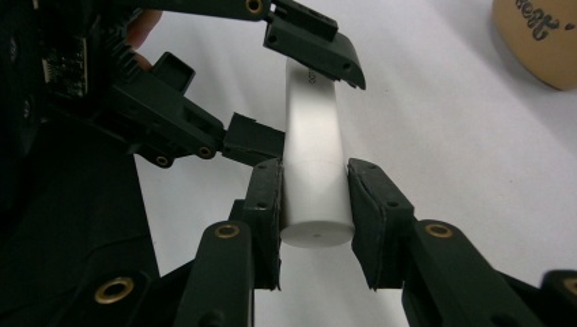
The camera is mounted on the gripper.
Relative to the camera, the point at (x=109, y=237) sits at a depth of 23.5 centimetres.
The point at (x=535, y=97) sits 16.3 centimetres from the camera.
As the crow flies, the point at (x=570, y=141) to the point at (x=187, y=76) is 20.1 centimetres.
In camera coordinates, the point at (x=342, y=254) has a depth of 16.3 centimetres.
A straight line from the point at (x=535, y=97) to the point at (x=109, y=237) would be 30.6 centimetres long.
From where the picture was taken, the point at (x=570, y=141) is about 15.2 centimetres away.
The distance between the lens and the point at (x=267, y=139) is 14.4 centimetres.
